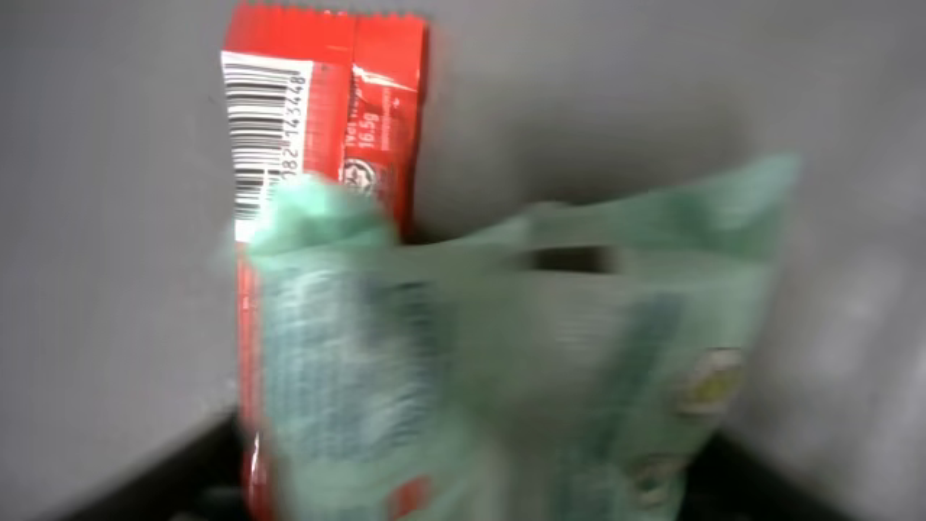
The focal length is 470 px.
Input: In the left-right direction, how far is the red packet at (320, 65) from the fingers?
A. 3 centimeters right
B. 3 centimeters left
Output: B. 3 centimeters left
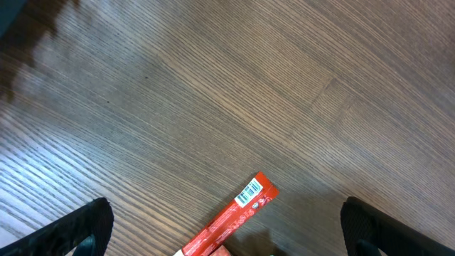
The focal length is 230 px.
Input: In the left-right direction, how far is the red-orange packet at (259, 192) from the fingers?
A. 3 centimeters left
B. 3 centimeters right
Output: B. 3 centimeters right
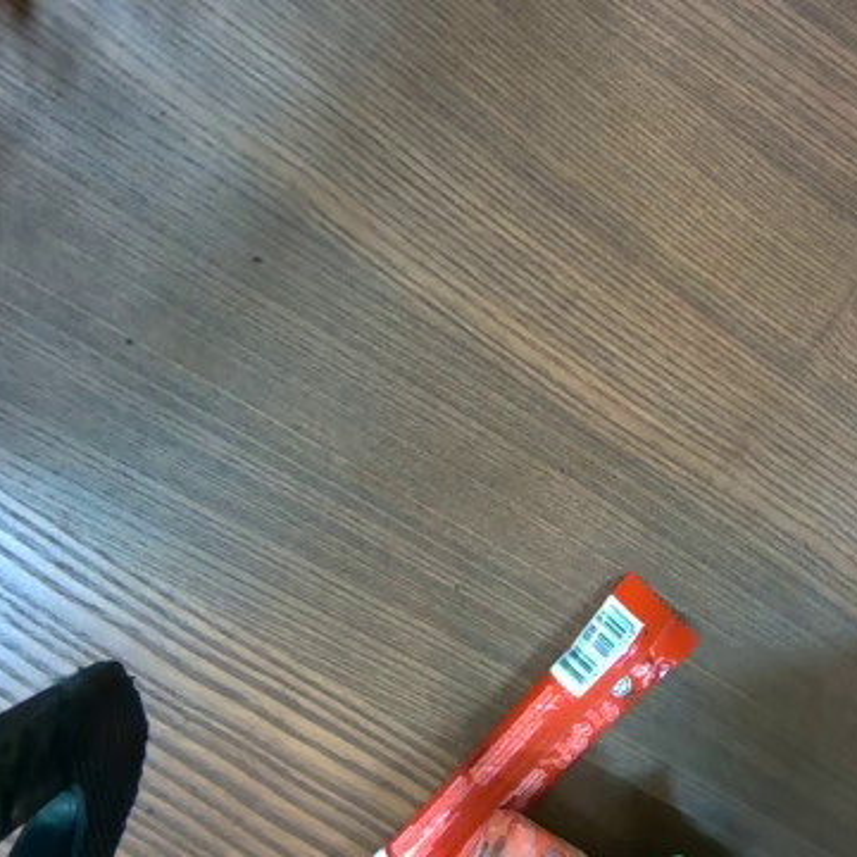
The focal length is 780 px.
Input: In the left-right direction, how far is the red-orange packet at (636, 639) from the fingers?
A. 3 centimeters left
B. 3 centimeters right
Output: B. 3 centimeters right
